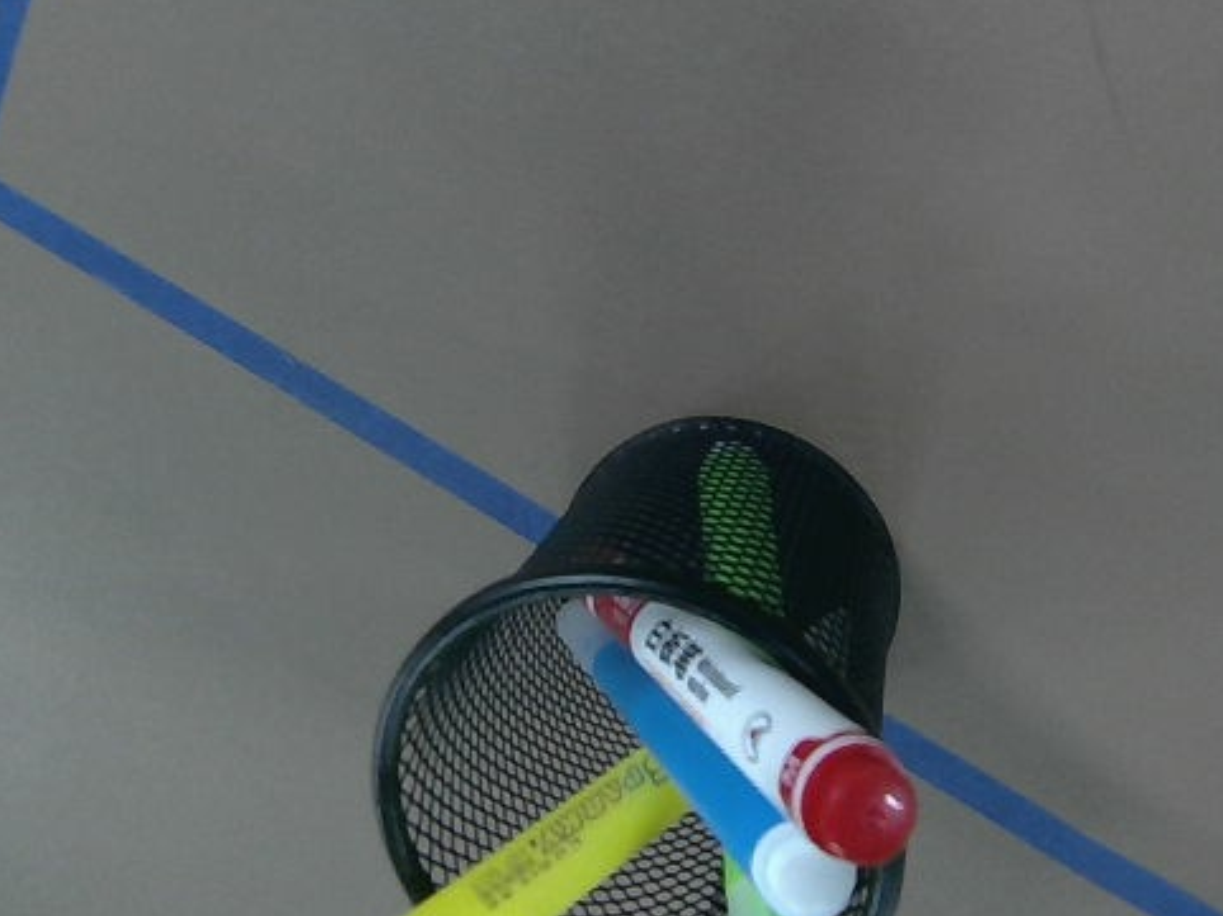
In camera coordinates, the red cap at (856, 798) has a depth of 14.5 centimetres.
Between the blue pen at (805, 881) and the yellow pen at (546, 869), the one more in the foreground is the blue pen.
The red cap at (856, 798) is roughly 1.4 centimetres across.
